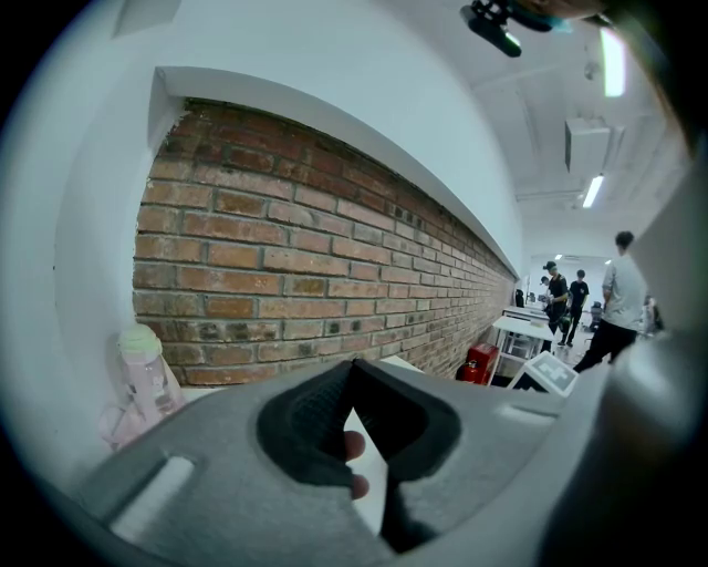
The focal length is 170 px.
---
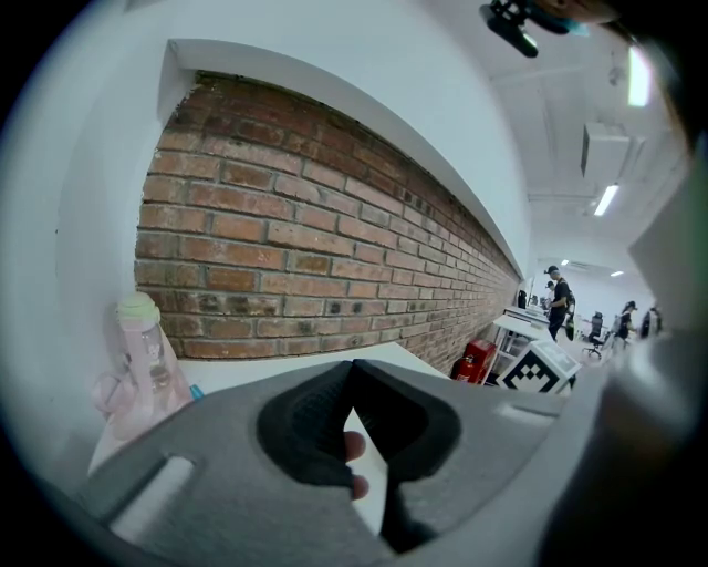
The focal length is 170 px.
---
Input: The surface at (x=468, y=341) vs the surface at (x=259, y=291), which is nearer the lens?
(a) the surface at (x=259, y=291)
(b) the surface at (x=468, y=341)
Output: (a) the surface at (x=259, y=291)
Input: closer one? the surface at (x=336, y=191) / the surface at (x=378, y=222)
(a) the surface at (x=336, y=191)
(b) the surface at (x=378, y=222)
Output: (a) the surface at (x=336, y=191)
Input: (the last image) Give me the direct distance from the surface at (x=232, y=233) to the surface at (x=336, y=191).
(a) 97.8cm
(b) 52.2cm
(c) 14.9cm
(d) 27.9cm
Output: (d) 27.9cm
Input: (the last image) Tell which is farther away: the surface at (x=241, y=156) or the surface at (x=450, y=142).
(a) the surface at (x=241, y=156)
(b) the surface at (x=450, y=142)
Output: (b) the surface at (x=450, y=142)
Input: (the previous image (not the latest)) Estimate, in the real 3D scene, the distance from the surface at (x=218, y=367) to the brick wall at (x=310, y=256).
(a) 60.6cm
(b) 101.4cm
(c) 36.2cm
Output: (c) 36.2cm
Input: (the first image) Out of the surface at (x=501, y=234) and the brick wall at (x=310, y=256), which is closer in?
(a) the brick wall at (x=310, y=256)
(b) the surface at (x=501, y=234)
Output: (a) the brick wall at (x=310, y=256)
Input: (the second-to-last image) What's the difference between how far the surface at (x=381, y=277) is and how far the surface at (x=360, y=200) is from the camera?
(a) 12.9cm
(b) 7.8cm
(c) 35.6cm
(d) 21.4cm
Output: (b) 7.8cm
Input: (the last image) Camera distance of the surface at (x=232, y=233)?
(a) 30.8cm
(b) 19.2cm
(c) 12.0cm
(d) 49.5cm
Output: (a) 30.8cm
